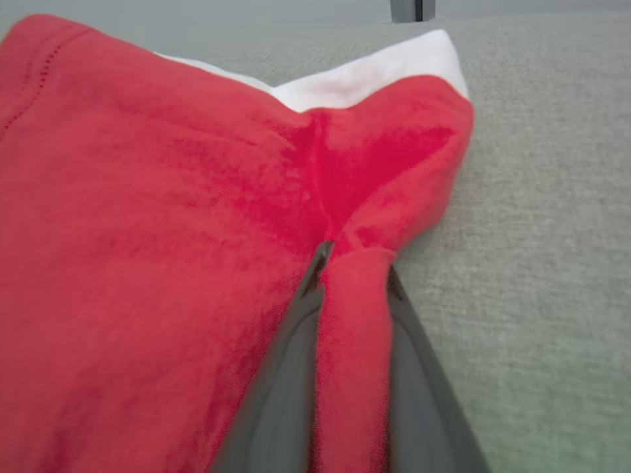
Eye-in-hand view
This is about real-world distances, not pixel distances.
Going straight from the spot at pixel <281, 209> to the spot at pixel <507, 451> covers 3 in.
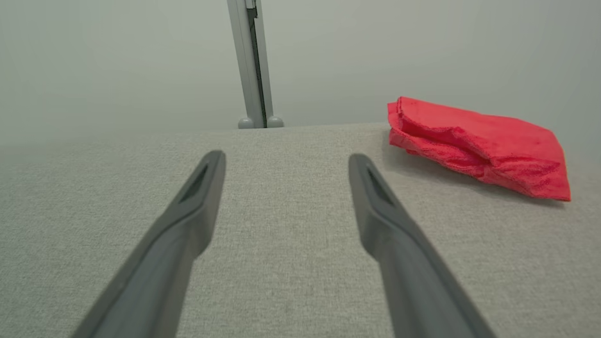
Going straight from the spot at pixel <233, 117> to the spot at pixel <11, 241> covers 20 in.
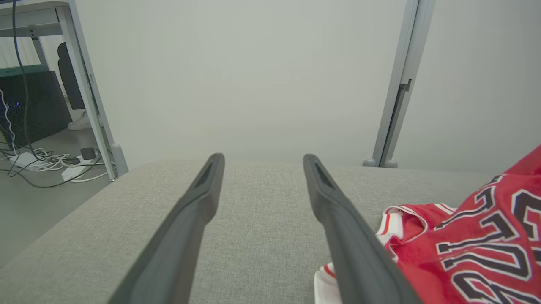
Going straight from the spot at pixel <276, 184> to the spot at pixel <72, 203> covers 40 in.
